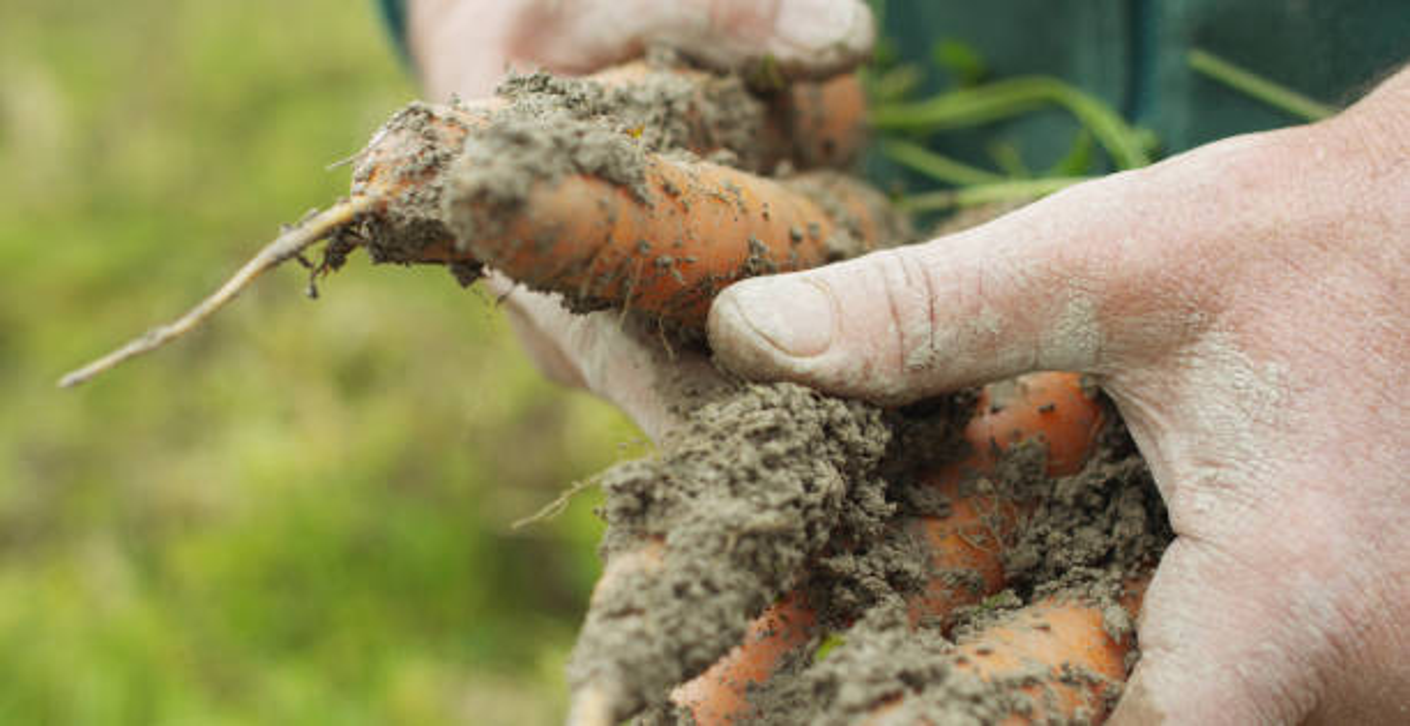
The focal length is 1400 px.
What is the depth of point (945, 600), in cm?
23.7
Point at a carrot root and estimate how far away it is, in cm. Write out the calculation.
Pixel: (231, 286)
Endpoints: (58, 386), (369, 199)
Size in the image = √((369 − 58)² + (386 − 199)²) = 363 px
Physical size ≈ 5.5 cm
Depth = focal length × physical size ÷ size in the image = 1400 × 5.5 ÷ 363 = 21.2 cm
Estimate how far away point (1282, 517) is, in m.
0.21
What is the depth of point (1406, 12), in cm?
26.6
